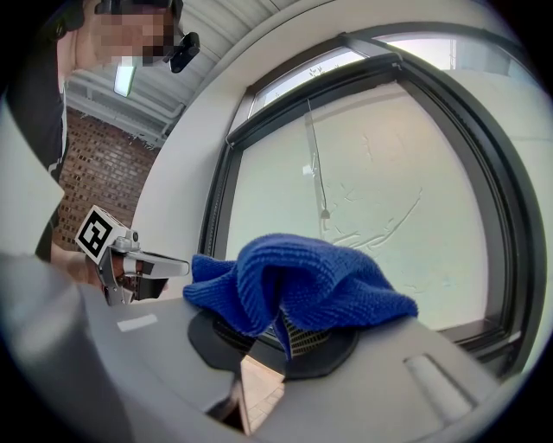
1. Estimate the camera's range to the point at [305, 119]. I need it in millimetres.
458 millimetres or so.
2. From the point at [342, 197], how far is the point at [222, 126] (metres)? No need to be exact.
It comes to 0.84 metres.
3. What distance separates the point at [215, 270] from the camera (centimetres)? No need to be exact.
The camera is 6 centimetres from the point at [215, 270].
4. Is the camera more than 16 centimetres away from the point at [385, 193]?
Yes.
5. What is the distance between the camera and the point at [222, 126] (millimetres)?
That's 697 millimetres.
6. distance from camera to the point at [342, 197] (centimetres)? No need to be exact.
About 30 centimetres from the camera.
